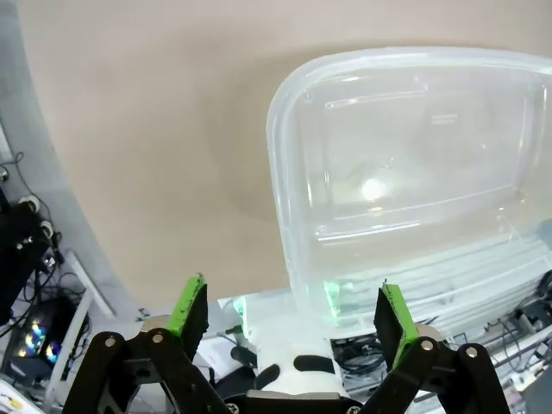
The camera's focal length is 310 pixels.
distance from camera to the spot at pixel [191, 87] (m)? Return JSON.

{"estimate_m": 0.227}

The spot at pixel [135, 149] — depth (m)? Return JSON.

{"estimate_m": 0.248}

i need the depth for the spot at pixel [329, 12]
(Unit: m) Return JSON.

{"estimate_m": 0.203}

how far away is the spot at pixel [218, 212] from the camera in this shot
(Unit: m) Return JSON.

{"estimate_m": 0.288}

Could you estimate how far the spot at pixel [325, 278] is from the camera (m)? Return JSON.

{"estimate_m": 0.344}

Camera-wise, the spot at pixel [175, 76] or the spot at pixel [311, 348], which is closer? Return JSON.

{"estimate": "spot at pixel [175, 76]"}

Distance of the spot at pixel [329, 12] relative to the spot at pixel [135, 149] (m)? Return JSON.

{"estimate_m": 0.195}

